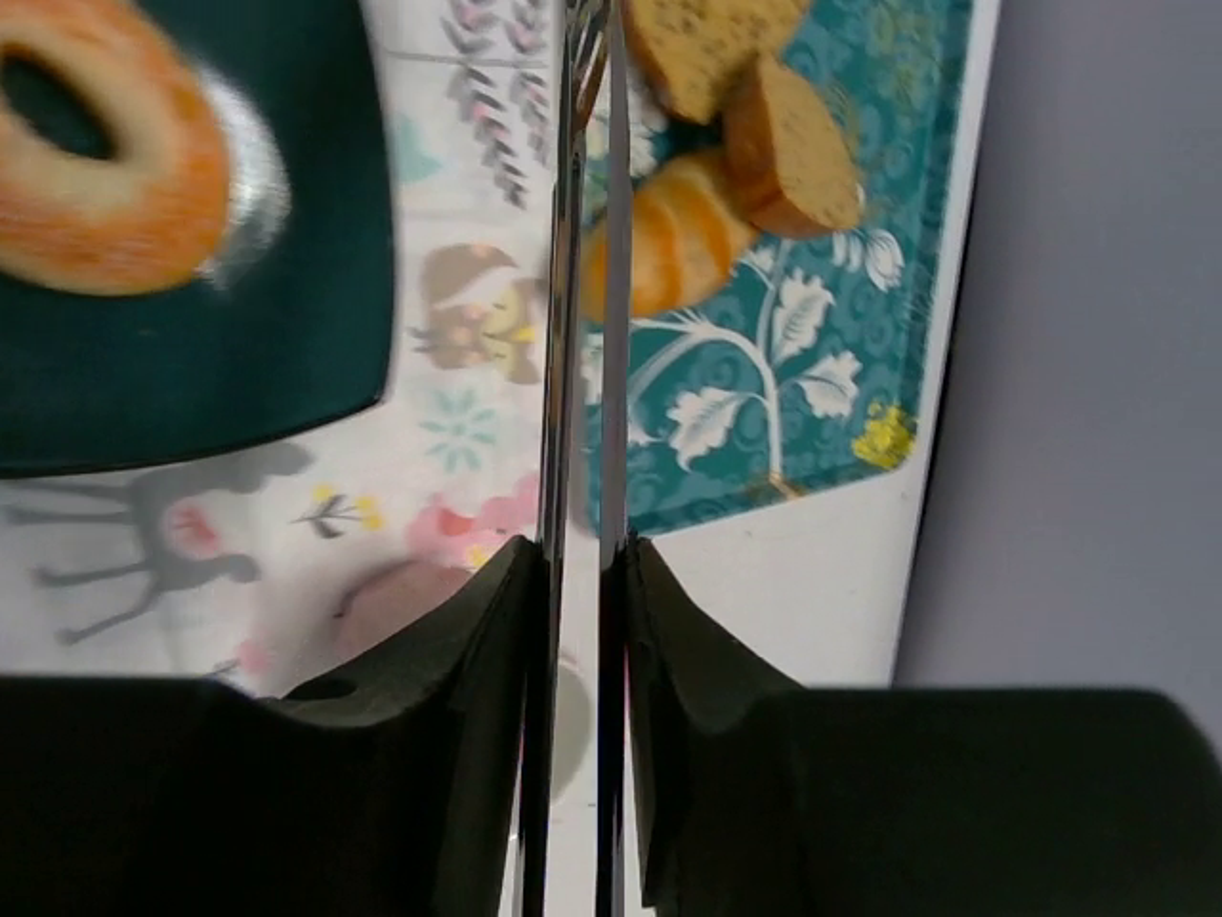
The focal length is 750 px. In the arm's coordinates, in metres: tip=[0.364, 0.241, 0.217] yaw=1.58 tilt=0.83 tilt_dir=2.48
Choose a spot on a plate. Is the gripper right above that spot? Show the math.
Plate: pixel (260, 352)
Spot straight below the gripper: (339, 407)
Error right in the image ~ -0.026 m
Error up in the image ~ 0.023 m
Image right, in the arm's axes = (cos(yaw), sin(yaw)) = (cos(1.58), sin(1.58)) = (-0.009, 1.000)
Image up, in the arm's axes = (-sin(yaw), cos(yaw)) = (-1.000, -0.009)
Move = error right * image right + error up * image up = -0.026 * (-0.009, 1.000) + 0.023 * (-1.000, -0.009) = (-0.023, -0.026) m
Goal = tip + move = (0.364, 0.241) + (-0.023, -0.026) = (0.341, 0.215) m
Distance to move = sqrt((-0.023)**2 + (-0.026)**2) = 0.035 m
Lined up (within 0.02 m)? 0.035 >= 0.02, so no
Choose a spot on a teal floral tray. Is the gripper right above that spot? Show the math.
Teal floral tray: pixel (774, 392)
Spot straight below the gripper: (339, 407)
Error right in the image ~ 0.253 m
Error up in the image ~ -0.017 m
Image right, in the arm's axes = (cos(yaw), sin(yaw)) = (cos(1.58), sin(1.58)) = (-0.009, 1.000)
Image up, in the arm's axes = (-sin(yaw), cos(yaw)) = (-1.000, -0.009)
Move = error right * image right + error up * image up = 0.253 * (-0.009, 1.000) + (-0.017) * (-1.000, -0.009) = (0.015, 0.253) m
Goal = tip + move = (0.364, 0.241) + (0.015, 0.253) = (0.379, 0.494) m
Distance to move = sqrt(0.015**2 + 0.253**2) = 0.253 m
Lined up (within 0.02 m)? 0.253 >= 0.02, so no
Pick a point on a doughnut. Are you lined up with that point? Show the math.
Doughnut: pixel (125, 224)
Spot straight below the gripper: (339, 407)
Error right in the image ~ -0.063 m
Error up in the image ~ 0.066 m
Image right, in the arm's axes = (cos(yaw), sin(yaw)) = (cos(1.58), sin(1.58)) = (-0.009, 1.000)
Image up, in the arm's axes = (-sin(yaw), cos(yaw)) = (-1.000, -0.009)
Move = error right * image right + error up * image up = -0.063 * (-0.009, 1.000) + 0.066 * (-1.000, -0.009) = (-0.065, -0.064) m
Goal = tip + move = (0.364, 0.241) + (-0.065, -0.064) = (0.299, 0.177) m
Distance to move = sqrt((-0.065)**2 + (-0.064)**2) = 0.091 m
Lined up (within 0.02 m)? 0.091 >= 0.02, so no
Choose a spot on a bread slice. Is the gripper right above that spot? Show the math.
Bread slice: pixel (795, 176)
Spot straight below the gripper: (339, 407)
Error right in the image ~ 0.190 m
Error up in the image ~ 0.093 m
Image right, in the arm's axes = (cos(yaw), sin(yaw)) = (cos(1.58), sin(1.58)) = (-0.009, 1.000)
Image up, in the arm's axes = (-sin(yaw), cos(yaw)) = (-1.000, -0.009)
Move = error right * image right + error up * image up = 0.190 * (-0.009, 1.000) + 0.093 * (-1.000, -0.009) = (-0.095, 0.189) m
Goal = tip + move = (0.364, 0.241) + (-0.095, 0.189) = (0.269, 0.430) m
Distance to move = sqrt((-0.095)**2 + 0.189**2) = 0.212 m
Lined up (within 0.02 m)? 0.212 >= 0.02, so no
